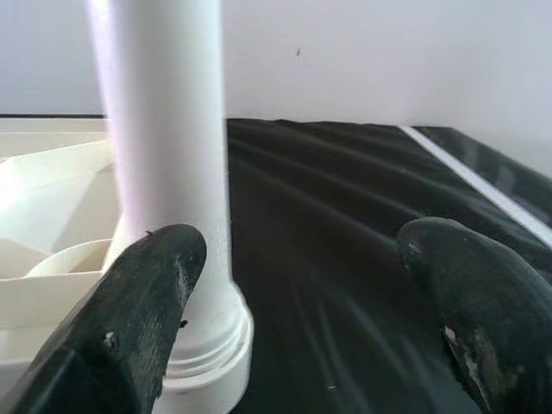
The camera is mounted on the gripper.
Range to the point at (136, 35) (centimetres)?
10.3 centimetres
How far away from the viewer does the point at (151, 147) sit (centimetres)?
11.4 centimetres
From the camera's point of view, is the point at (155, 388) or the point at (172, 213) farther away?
the point at (172, 213)
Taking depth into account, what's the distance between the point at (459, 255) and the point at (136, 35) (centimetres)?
10.5 centimetres
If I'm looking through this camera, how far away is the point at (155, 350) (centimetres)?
6.6 centimetres
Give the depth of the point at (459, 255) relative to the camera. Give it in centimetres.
7.6 centimetres
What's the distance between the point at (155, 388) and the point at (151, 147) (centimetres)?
7.4 centimetres
